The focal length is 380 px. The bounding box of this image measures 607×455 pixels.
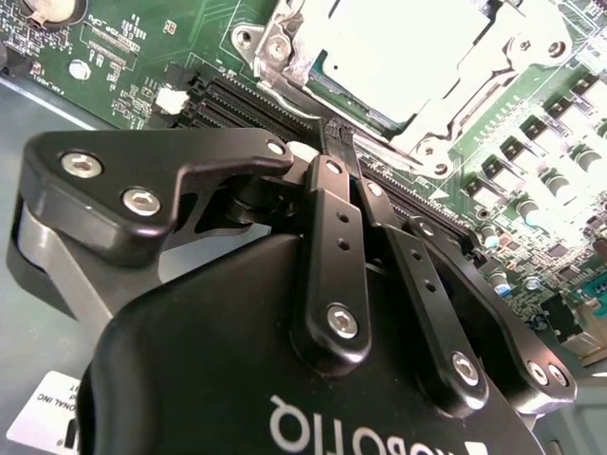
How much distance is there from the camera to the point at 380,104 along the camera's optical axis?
0.141m

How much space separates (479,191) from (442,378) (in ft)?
0.358

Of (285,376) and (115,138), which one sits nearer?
(285,376)

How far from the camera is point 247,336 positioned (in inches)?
2.61

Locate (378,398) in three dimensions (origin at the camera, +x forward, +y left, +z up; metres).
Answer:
(0.068, -0.014, -0.031)

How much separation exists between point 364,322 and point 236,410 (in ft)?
0.095

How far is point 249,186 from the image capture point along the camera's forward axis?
0.375 ft

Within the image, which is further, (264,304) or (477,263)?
(477,263)

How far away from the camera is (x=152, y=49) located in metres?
0.145

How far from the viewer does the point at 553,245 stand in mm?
179

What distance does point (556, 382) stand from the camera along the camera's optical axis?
3.62 inches

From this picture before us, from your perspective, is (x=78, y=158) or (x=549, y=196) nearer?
(x=78, y=158)

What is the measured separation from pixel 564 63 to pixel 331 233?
0.113 metres

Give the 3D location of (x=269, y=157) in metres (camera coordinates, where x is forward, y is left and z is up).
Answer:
(0.111, 0.009, 0.020)

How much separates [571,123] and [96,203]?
0.157m

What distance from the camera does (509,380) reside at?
3.56 inches

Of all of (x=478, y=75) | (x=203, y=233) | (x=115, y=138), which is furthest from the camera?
(x=478, y=75)

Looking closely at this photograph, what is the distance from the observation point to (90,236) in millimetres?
70

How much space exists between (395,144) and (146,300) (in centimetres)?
11.6

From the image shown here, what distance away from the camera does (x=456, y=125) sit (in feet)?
0.476

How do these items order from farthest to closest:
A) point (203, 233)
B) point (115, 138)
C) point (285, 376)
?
point (203, 233), point (115, 138), point (285, 376)

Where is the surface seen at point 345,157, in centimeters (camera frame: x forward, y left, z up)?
(14.2, -1.7, 2.6)

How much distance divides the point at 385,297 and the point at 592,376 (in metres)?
0.150
